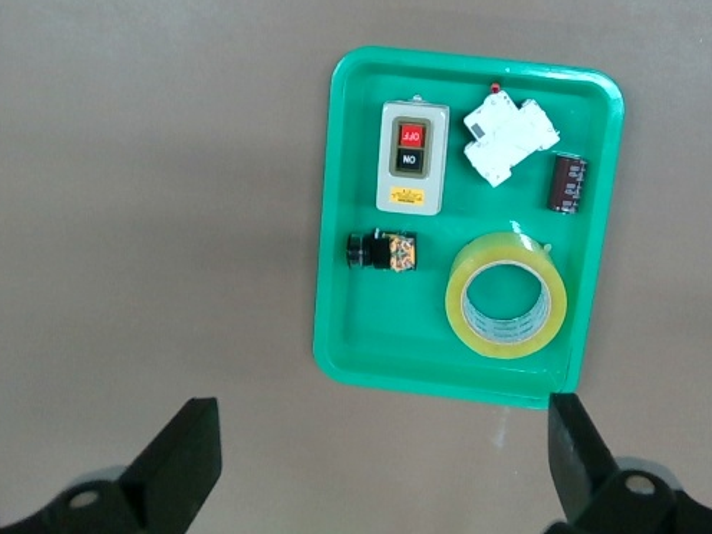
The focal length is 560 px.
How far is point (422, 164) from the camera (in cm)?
49.5
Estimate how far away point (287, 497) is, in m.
0.629
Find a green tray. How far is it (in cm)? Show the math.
Pixel: (383, 333)
Opposite edges: (439, 394), (483, 58)
Apparent size = √((483 − 439)² + (394 − 58)²) = 339 px
Real size ≈ 33.4 cm
Depth = focal length × real size ÷ apparent size = 560 × 33.4 ÷ 339 = 55.2 cm
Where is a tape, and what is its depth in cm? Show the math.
Pixel: (506, 339)
Opposite edges: (506, 233), (506, 358)
Apparent size = 358 − 233 = 125 px
Real size ≈ 12.0 cm
Depth = focal length × real size ÷ apparent size = 560 × 12.0 ÷ 125 = 53.8 cm
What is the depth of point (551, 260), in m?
0.539
